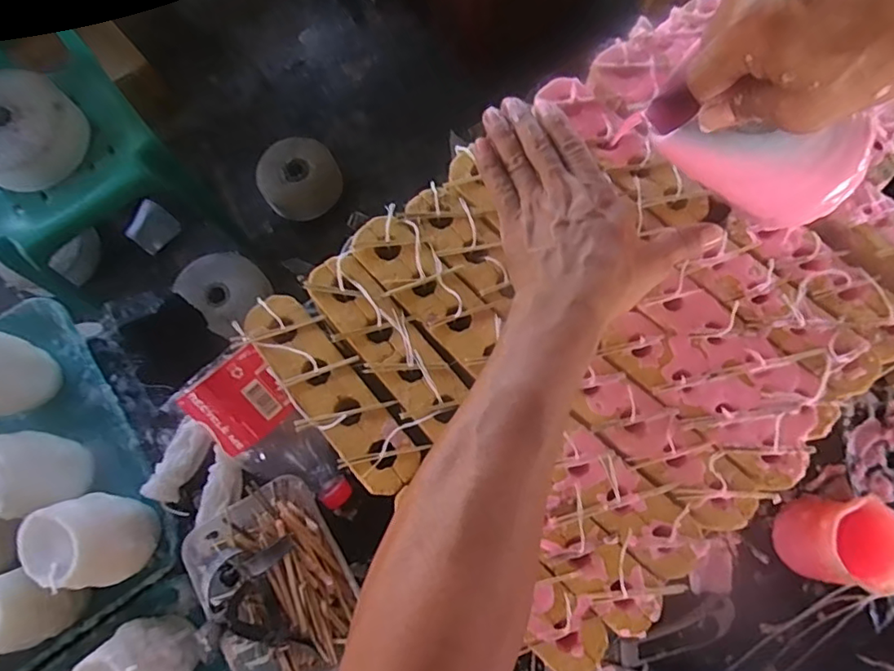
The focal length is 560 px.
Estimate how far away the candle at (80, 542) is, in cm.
54.1
